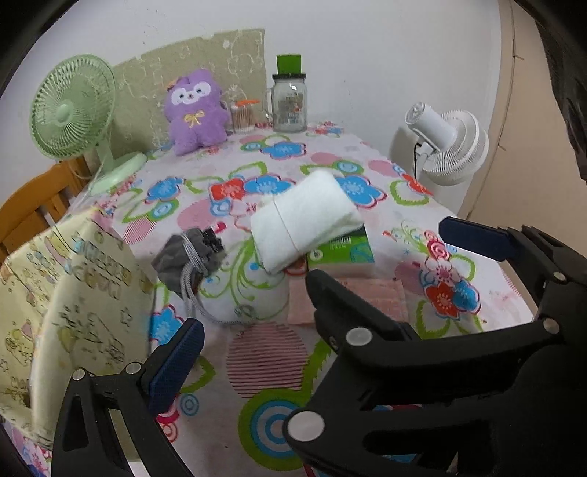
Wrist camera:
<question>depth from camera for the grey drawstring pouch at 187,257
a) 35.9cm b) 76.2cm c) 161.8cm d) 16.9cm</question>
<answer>d) 16.9cm</answer>
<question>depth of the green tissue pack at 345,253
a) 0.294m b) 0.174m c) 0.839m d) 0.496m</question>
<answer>b) 0.174m</answer>
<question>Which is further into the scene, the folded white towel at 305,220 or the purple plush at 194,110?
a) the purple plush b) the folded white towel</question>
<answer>a) the purple plush</answer>
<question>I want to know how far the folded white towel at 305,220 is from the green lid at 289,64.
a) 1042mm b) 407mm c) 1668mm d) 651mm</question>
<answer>b) 407mm</answer>
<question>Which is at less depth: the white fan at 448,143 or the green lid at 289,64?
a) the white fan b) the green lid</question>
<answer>b) the green lid</answer>
